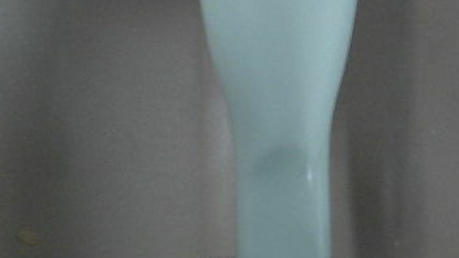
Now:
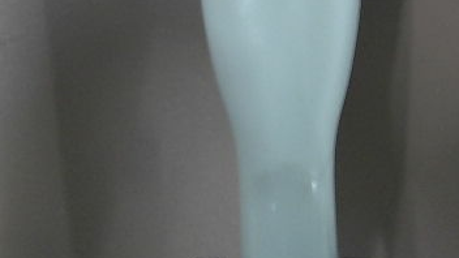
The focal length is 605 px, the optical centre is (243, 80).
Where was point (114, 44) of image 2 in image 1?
[38, 5]
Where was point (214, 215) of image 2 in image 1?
[128, 160]
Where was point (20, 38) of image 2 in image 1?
out of view
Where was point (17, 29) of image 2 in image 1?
out of view
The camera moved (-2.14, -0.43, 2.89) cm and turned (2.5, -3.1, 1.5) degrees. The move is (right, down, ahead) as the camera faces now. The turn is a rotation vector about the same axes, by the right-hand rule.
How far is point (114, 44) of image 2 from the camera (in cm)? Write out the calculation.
Same point in image 1: (38, 5)
Lens distortion: small
With the camera's turn undone = (38, 5) rotated by (-2.5, 3.1, -1.5) degrees = (73, 38)
Shift in x = 73 - 114 = -41 px
Pixels from centre = 73 - 243 = -170 px
Depth = (focal length * move right - pixels from centre * move ahead) / shift = (605 * (-2.14) - (-170) * 2.89) / (-41) = (-1294.7 - (-491.3)) / (-41) = -803.4 / (-41) = 19.6 cm
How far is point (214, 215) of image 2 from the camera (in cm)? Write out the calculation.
Same point in image 1: (128, 160)
Lens distortion: small
With the camera's turn undone = (128, 160) rotated by (-2.5, 3.1, -1.5) degrees = (163, 189)
Shift in x = 163 - 214 = -51 px
Pixels from centre = 163 - 243 = -80 px
Depth = (focal length * move right - pixels from centre * move ahead) / shift = (605 * (-2.14) - (-80) * 2.89) / (-51) = (-1294.7 - (-231.2)) / (-51) = -1063.5 / (-51) = 20.9 cm
